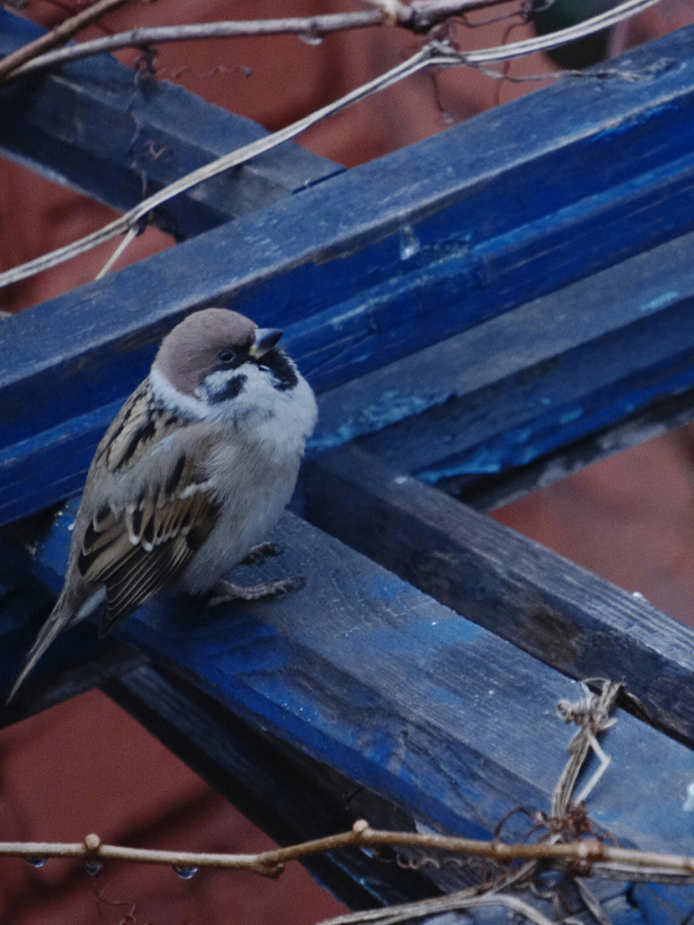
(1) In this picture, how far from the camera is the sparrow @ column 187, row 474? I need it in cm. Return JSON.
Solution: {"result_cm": 49.9}
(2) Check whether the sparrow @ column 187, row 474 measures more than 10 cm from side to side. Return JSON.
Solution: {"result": false}
